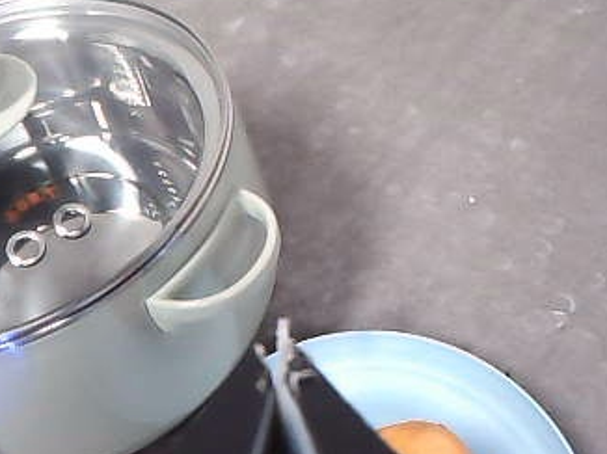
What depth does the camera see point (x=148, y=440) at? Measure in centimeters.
approx. 42.2 cm
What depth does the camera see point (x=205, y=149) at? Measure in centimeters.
approx. 39.1 cm
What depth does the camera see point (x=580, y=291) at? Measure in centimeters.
approx. 46.7 cm
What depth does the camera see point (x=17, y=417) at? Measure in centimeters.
approx. 36.5 cm
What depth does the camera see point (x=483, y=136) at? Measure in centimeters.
approx. 54.8 cm
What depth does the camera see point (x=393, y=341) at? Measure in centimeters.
approx. 43.7 cm
